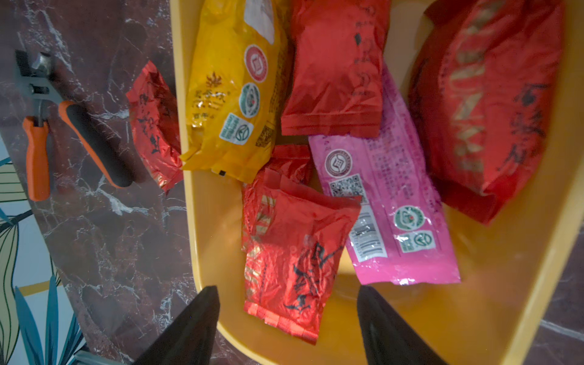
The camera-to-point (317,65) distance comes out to 10.4 cm.
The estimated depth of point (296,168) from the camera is 13.5 cm.
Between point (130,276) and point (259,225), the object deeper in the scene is point (130,276).
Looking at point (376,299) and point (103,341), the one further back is point (103,341).
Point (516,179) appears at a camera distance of 7.8 cm.
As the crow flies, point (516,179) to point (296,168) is 10.0 cm.
